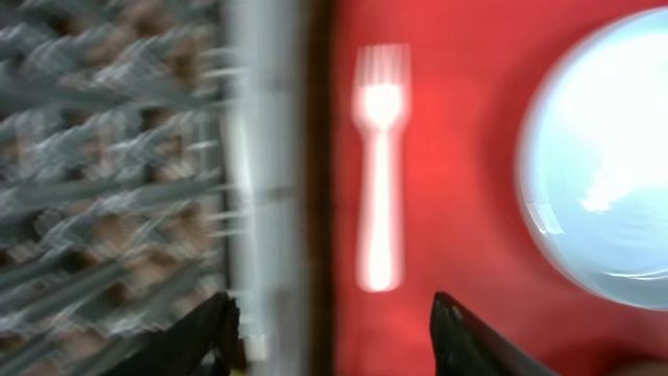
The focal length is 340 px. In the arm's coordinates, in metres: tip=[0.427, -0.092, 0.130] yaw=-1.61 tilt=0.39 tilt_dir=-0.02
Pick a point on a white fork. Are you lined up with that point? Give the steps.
White fork: at (381, 167)
Spot straight below the gripper: (334, 228)
Gap right in the picture ≈ 0.029 m
Gap up in the picture ≈ 0.040 m
Picture right, in the arm's axes = (cos(yaw), sin(yaw)) = (cos(-1.61), sin(-1.61)) = (-0.039, -0.999)
Picture up, in the arm's axes = (-sin(yaw), cos(yaw)) = (0.999, -0.039)
Move = gap right · picture right + gap up · picture up = 0.029 · (-0.039, -0.999) + 0.040 · (0.999, -0.039) = (0.039, -0.031) m
New position = tip + move = (0.427, -0.092) + (0.039, -0.031) = (0.466, -0.123) m
Distance to move = √(0.039² + (-0.031)²) = 0.050 m
Lined up (within 0.02 m)? 0.050 ≥ 0.02, so no
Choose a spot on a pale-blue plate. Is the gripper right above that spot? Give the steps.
Pale-blue plate: at (607, 156)
Spot straight below the gripper: (334, 228)
Gap right in the picture ≈ 0.178 m
Gap up in the picture ≈ 0.048 m
Picture right, in the arm's axes = (cos(yaw), sin(yaw)) = (cos(-1.61), sin(-1.61)) = (-0.039, -0.999)
Picture up, in the arm's axes = (-sin(yaw), cos(yaw)) = (0.999, -0.039)
Move = gap right · picture right + gap up · picture up = 0.178 · (-0.039, -0.999) + 0.048 · (0.999, -0.039) = (0.041, -0.180) m
New position = tip + move = (0.427, -0.092) + (0.041, -0.180) = (0.468, -0.272) m
Distance to move = √(0.041² + (-0.180)²) = 0.185 m
Lined up (within 0.02 m)? 0.185 ≥ 0.02, so no
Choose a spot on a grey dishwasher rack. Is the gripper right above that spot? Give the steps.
Grey dishwasher rack: at (114, 178)
Spot straight below the gripper: (334, 228)
Gap right in the picture ≈ -0.138 m
Gap up in the picture ≈ 0.032 m
Picture right, in the arm's axes = (cos(yaw), sin(yaw)) = (cos(-1.61), sin(-1.61)) = (-0.039, -0.999)
Picture up, in the arm's axes = (-sin(yaw), cos(yaw)) = (0.999, -0.039)
Move = gap right · picture right + gap up · picture up = -0.138 · (-0.039, -0.999) + 0.032 · (0.999, -0.039) = (0.037, 0.137) m
New position = tip + move = (0.427, -0.092) + (0.037, 0.137) = (0.464, 0.045) m
Distance to move = √(0.037² + 0.137²) = 0.142 m
Lined up (within 0.02 m)? 0.142 ≥ 0.02, so no
